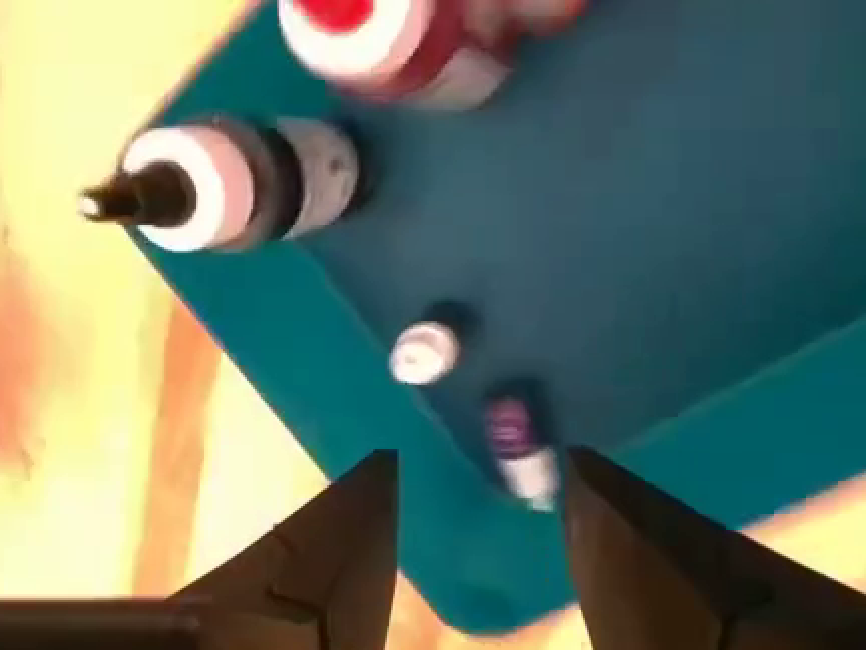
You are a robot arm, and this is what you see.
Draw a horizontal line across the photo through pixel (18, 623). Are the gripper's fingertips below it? no
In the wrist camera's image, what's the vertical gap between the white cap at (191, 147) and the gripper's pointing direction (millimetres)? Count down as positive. -52
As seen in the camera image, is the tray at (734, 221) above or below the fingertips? above
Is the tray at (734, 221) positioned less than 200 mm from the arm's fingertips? yes
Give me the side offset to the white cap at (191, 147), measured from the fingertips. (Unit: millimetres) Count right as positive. -61
